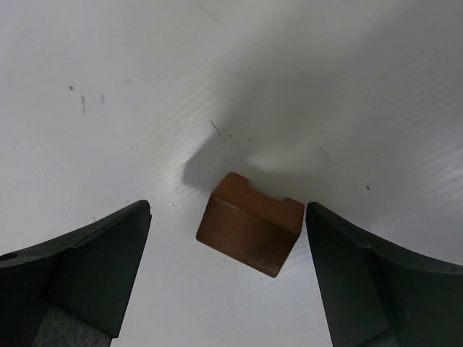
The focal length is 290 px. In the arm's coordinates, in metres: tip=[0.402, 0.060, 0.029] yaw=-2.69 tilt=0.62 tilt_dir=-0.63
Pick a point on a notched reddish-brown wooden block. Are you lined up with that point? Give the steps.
Notched reddish-brown wooden block: at (255, 228)
Where the gripper would land if it went straight down: (226, 207)
Offset right in the image ~ 0.019 m
Offset up in the image ~ -0.002 m
Image right, in the arm's axes = (cos(yaw), sin(yaw)) = (cos(-2.69), sin(-2.69)) = (-0.900, -0.436)
Image up, in the arm's axes = (-sin(yaw), cos(yaw)) = (0.436, -0.900)
Move = offset right * image right + offset up * image up = 0.019 * (-0.900, -0.436) + (-0.002) * (0.436, -0.900) = (-0.018, -0.006) m
Target = tip + move = (0.402, 0.060) + (-0.018, -0.006) = (0.384, 0.054) m
Length of the move = sqrt((-0.018)**2 + (-0.006)**2) = 0.019 m
Lined up (within 0.02 m)? 0.019 < 0.02, so yes
